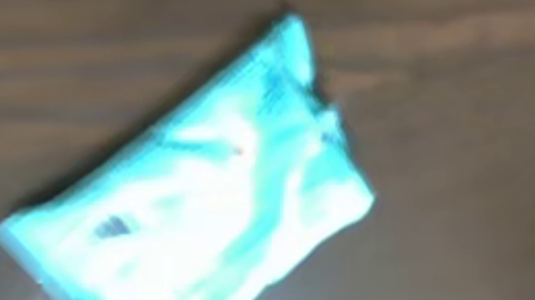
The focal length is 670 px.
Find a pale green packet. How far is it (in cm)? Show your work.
Location: (186, 227)
Endpoints: (149, 129), (265, 287)
Apparent span = √((265 - 149)² + (287 - 129)²) = 196 px
True span ≈ 7.2 cm
Depth = focal length · true span / apparent span = 670 · 7.2 / 196 = 24.6 cm
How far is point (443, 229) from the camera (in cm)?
27.9
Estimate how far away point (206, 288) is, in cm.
24.4
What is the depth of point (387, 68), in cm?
27.5
